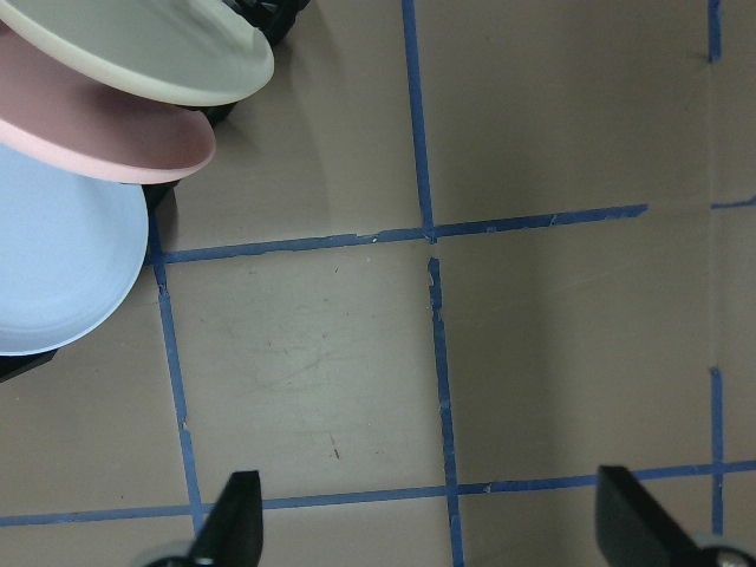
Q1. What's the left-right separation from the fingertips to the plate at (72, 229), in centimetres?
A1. That's 27.9 cm left.

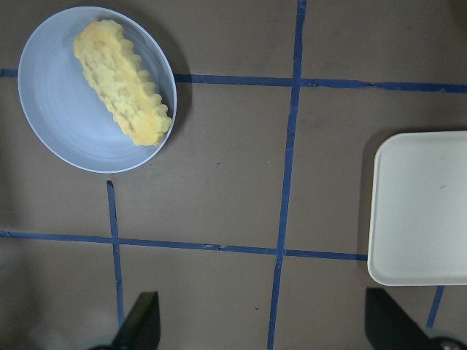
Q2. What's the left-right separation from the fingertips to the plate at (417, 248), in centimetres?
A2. That's 24.2 cm right.

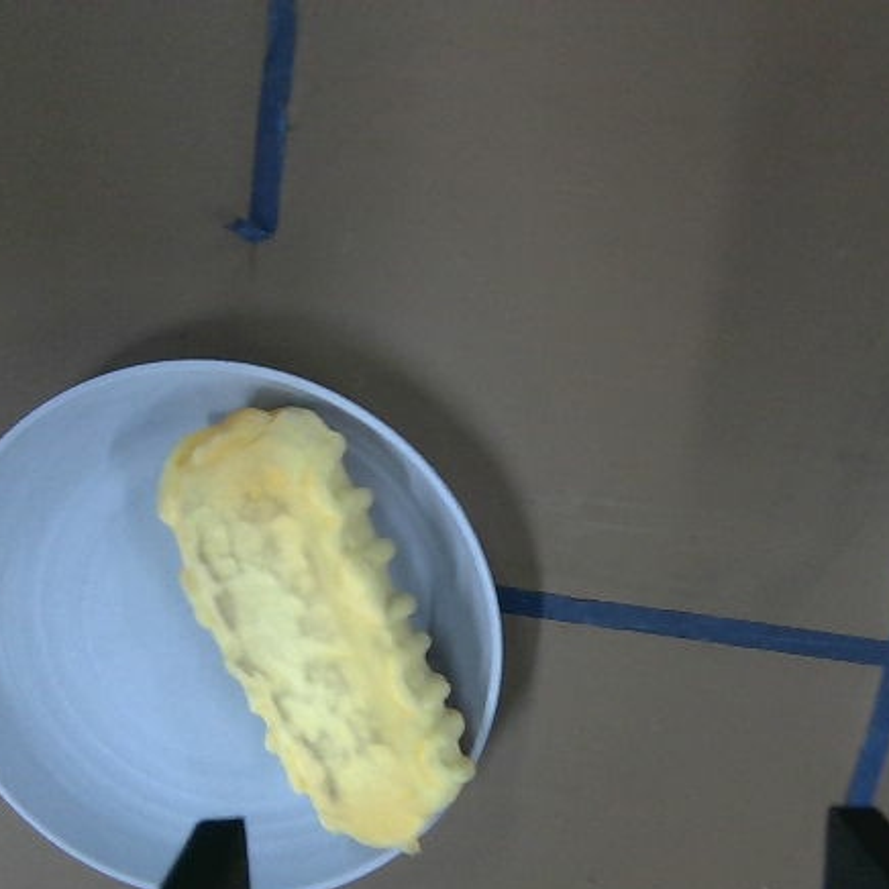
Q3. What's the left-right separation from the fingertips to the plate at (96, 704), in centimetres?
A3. That's 14.9 cm left.

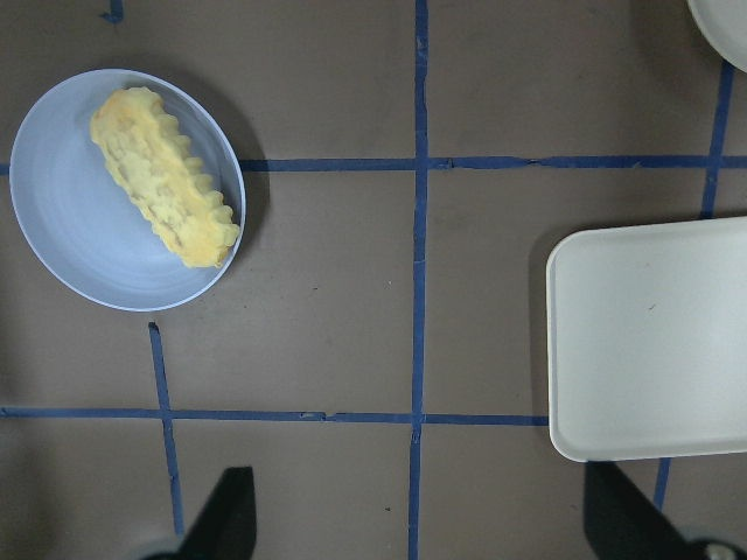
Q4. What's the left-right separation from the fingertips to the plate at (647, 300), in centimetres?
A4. That's 22.2 cm right.

